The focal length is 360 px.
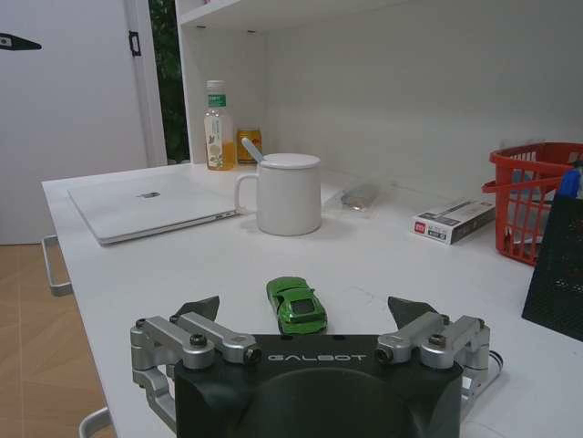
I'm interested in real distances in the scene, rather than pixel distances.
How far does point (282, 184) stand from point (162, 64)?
7.264ft

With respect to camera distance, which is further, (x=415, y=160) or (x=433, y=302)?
(x=415, y=160)

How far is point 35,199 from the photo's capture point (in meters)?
2.195

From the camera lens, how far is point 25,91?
1.985 metres

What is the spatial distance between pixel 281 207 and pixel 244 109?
60.6cm

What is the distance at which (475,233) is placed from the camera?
482mm

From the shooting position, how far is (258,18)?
0.764m

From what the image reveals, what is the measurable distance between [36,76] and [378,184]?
2.165 meters

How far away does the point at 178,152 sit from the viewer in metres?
2.542

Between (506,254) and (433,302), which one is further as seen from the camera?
(506,254)

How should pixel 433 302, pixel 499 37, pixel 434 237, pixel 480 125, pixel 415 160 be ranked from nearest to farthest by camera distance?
pixel 433 302, pixel 434 237, pixel 499 37, pixel 480 125, pixel 415 160

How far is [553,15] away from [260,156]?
0.420 m

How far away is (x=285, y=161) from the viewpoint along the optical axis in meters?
0.463

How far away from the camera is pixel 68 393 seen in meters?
1.162

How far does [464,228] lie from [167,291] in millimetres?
371

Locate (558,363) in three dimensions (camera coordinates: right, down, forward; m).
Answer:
(0.195, 0.101, 0.254)

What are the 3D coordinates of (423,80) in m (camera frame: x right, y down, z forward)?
(0.239, -0.248, 0.622)

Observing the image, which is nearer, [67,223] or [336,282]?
[336,282]

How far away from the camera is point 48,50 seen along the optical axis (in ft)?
6.344

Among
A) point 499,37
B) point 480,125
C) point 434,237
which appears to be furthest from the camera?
point 480,125

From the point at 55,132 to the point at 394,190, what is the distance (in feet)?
7.110

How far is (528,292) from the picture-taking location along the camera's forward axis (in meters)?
0.297

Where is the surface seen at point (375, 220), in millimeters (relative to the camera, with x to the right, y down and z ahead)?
(132, -3, 534)
